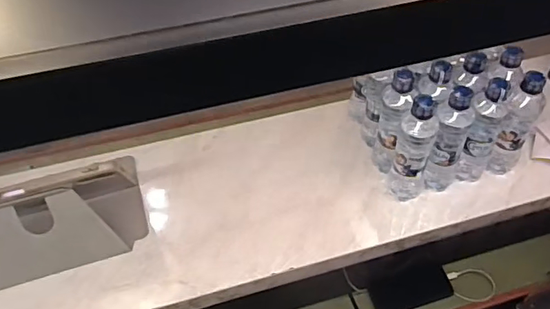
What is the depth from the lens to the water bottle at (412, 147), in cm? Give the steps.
Edge pixels: (426, 95), (400, 201)
True size parallel to the image plane ≈ 16.2 cm
Size in pixels = √((426 − 400)² + (201 − 95)²) = 109 px
Focal length ≈ 490 px
Distance from the camera = focal length × true size ÷ size in pixels = 490 × 16.2 ÷ 109 = 72.8 cm
